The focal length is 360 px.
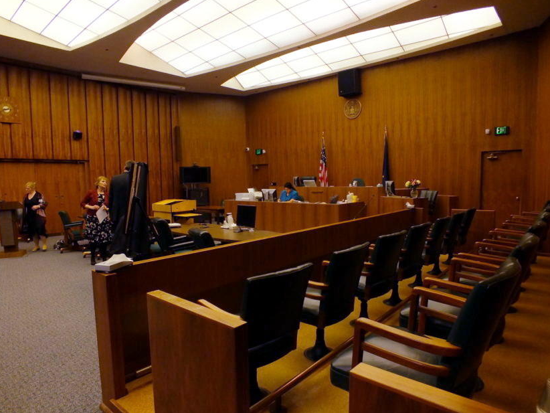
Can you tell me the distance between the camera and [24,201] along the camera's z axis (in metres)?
6.74

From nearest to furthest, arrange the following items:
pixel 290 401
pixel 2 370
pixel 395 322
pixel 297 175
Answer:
pixel 290 401 < pixel 2 370 < pixel 395 322 < pixel 297 175

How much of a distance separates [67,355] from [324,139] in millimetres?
8782

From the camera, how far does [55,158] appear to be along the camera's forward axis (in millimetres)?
8974

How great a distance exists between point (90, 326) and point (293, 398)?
2.12m

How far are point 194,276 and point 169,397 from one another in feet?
2.98

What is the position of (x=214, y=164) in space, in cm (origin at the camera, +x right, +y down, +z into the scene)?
(-201, -140, 1197)

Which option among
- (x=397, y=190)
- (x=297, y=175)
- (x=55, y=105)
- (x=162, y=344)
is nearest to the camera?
(x=162, y=344)

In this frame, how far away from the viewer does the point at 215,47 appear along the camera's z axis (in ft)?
29.1

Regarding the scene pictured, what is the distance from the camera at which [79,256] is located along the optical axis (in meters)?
6.34

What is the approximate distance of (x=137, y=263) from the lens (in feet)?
6.79

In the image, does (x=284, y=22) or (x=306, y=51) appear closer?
(x=284, y=22)

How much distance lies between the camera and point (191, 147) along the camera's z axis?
38.0 feet

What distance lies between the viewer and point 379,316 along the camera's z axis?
3.10 m

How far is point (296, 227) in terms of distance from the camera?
606 centimetres

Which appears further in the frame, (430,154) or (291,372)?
(430,154)

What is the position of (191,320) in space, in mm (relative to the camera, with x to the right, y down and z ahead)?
(-317, 432, 1371)

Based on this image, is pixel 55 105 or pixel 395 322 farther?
pixel 55 105

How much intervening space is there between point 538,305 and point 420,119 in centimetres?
619

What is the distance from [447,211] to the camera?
705 cm

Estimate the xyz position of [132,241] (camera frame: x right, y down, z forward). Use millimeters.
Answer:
(-1260, 314, 3197)

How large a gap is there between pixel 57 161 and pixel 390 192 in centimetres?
805

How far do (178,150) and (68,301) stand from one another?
26.0ft
